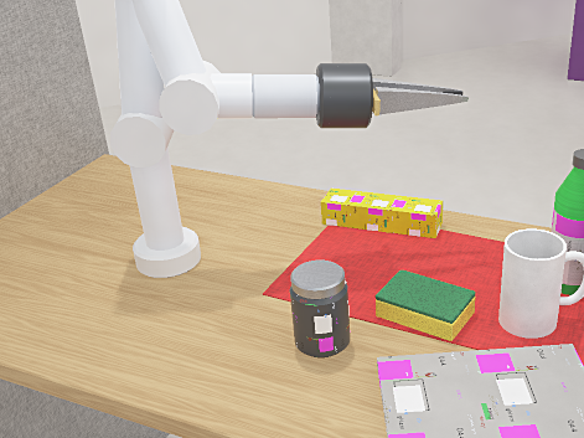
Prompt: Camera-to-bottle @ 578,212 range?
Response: 87.7 centimeters

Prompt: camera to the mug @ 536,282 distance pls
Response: 82.9 centimeters

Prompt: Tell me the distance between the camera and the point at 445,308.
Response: 87.8 centimeters

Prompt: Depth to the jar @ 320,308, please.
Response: 83.0 centimeters

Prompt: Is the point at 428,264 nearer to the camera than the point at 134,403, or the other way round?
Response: the point at 134,403

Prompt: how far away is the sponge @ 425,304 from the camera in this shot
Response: 88.8 centimeters

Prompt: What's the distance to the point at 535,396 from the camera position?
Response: 76.8 centimeters

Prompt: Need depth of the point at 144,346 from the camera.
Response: 91.8 centimeters

